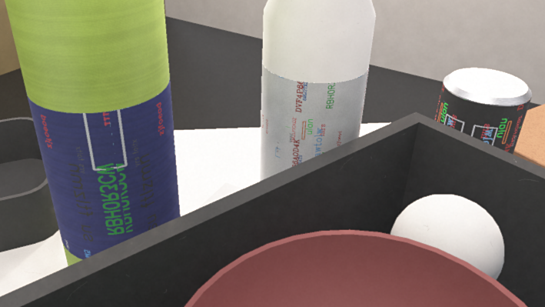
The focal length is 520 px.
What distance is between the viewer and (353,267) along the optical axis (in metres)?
0.262

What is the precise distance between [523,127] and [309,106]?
0.264m

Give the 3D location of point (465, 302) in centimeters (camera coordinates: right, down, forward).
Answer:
(8.7, 6.8, 24.0)

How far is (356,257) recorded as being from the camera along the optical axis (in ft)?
0.860

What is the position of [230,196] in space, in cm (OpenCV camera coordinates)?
(-2.3, 2.4, 28.5)

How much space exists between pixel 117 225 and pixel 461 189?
0.230m

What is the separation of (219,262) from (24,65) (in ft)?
0.512

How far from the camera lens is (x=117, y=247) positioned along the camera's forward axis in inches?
9.72

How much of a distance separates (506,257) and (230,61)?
251.2 cm

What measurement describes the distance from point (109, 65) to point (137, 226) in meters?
0.114

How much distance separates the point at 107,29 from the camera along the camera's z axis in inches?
10.57

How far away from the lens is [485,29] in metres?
2.406

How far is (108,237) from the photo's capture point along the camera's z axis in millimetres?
336

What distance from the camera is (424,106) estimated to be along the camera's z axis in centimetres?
237.0

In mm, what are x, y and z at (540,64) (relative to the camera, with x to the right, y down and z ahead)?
(1172, -391, 2348)

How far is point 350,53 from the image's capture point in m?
0.339

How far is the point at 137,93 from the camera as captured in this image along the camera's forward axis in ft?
0.972
